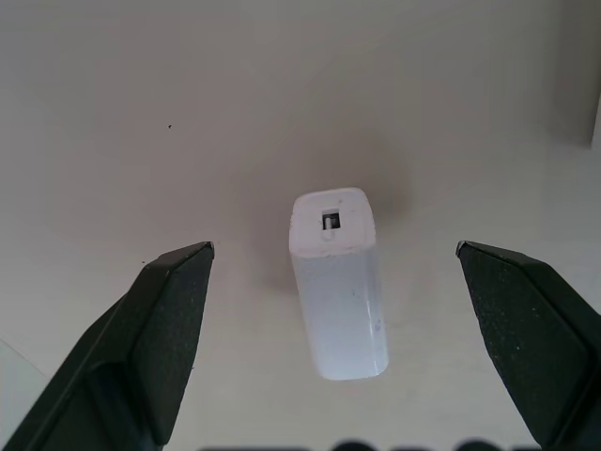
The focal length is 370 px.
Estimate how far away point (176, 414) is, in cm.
7.4
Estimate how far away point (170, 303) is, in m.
0.071
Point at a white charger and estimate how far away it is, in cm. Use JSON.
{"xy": [338, 283], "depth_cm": 9.1}
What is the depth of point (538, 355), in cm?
6.8
